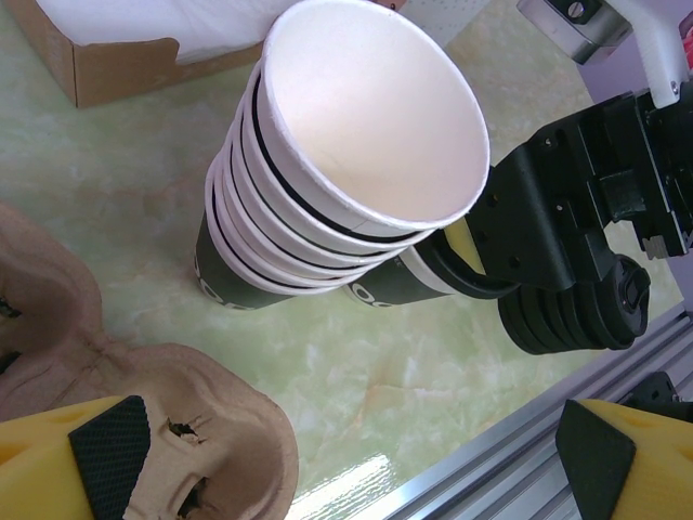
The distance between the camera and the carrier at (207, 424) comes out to 0.211 m.
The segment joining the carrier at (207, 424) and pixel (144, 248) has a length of 0.127 m.
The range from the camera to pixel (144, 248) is 0.276 m.
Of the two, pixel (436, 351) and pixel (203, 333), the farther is pixel (436, 351).
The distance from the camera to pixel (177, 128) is 0.311 m.
